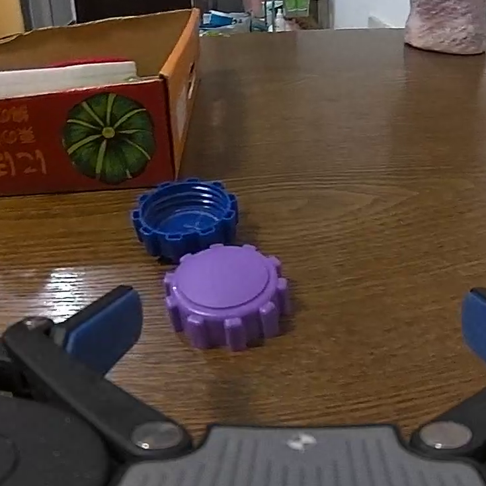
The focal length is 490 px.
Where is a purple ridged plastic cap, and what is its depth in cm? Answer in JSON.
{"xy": [227, 296], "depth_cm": 19.0}
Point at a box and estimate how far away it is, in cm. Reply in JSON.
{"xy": [61, 141], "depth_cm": 26.9}
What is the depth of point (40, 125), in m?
0.262
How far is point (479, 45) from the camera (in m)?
0.563
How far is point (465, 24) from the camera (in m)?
0.543
